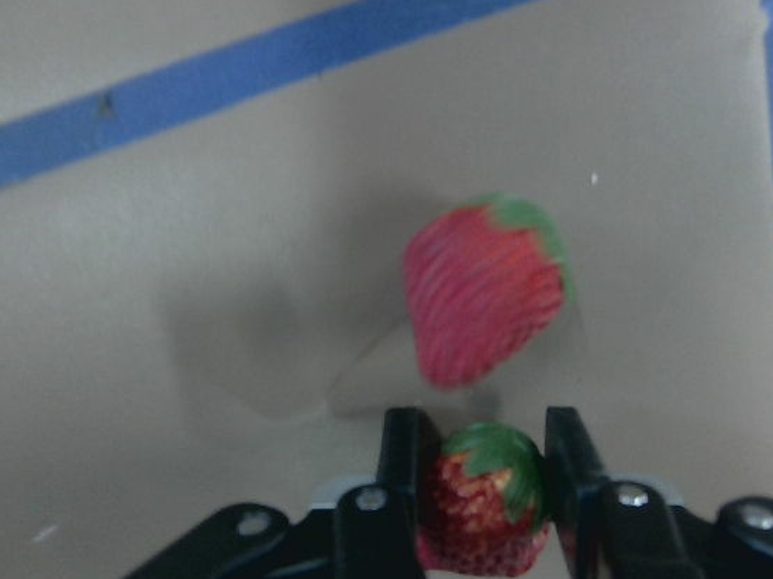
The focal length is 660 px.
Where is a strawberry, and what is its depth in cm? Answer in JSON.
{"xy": [483, 514], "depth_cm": 13.2}
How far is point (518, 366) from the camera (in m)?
0.157
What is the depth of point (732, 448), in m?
0.185
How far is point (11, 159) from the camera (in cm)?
11.6
